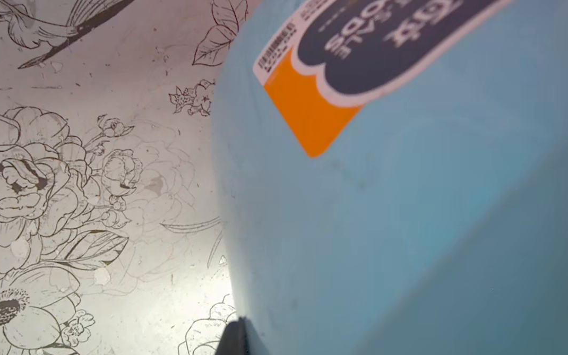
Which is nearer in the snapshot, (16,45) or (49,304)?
(16,45)

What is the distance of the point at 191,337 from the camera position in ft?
0.926

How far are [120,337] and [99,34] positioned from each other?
0.207 m

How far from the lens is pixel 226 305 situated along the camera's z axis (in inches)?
11.34

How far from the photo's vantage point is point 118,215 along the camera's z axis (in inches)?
10.18

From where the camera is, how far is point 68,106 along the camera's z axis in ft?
0.795

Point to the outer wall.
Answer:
(490, 215)

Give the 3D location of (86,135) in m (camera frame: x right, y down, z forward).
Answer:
(-0.142, -0.029, 0.247)

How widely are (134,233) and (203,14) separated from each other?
6.41 inches

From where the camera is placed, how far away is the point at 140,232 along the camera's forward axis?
26.4cm

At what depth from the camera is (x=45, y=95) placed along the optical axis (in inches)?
9.36

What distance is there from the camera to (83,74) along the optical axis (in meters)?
0.243

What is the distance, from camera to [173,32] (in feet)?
0.842

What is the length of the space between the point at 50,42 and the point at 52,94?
0.111 feet

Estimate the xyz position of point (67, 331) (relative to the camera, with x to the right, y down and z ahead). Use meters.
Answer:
(-0.154, 0.102, 0.257)
